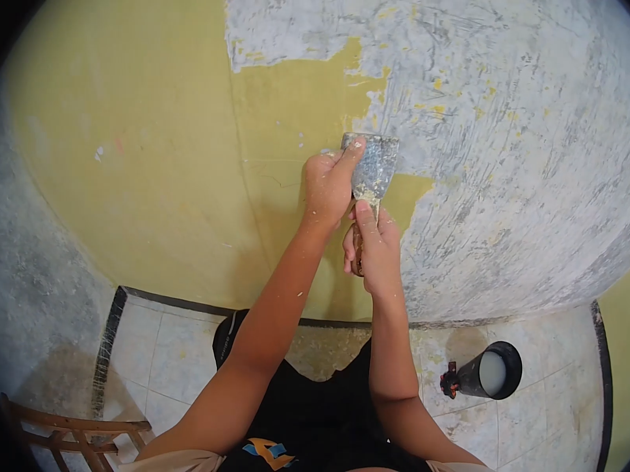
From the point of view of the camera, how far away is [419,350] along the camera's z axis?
0.87m

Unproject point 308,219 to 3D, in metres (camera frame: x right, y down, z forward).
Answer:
(-0.008, -0.021, 0.309)

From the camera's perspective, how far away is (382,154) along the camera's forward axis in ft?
1.01

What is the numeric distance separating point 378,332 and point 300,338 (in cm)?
65.6

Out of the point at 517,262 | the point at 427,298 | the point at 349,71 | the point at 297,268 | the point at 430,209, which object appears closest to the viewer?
the point at 349,71

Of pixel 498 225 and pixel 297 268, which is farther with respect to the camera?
pixel 498 225

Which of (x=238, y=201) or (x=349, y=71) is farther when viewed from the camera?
(x=238, y=201)

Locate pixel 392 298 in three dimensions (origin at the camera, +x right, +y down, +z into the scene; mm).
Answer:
(102, 84, 304)

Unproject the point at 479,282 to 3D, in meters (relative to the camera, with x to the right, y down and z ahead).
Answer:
(0.488, 0.140, 0.587)

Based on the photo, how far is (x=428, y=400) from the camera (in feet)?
2.41

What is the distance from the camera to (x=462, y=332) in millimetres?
900

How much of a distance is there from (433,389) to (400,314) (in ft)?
2.53

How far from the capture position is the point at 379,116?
28.1 centimetres

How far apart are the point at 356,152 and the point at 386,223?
0.339 ft

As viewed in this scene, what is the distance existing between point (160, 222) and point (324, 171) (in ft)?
1.44

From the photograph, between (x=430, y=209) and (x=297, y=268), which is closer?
(x=297, y=268)

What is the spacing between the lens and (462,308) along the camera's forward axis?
2.448 ft

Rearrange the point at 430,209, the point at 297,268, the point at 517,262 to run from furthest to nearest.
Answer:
the point at 517,262 → the point at 430,209 → the point at 297,268

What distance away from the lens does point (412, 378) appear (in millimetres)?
347

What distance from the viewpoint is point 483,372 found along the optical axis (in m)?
0.58

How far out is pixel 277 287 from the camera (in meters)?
0.33

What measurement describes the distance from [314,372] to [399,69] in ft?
3.17

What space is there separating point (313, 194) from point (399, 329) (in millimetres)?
228
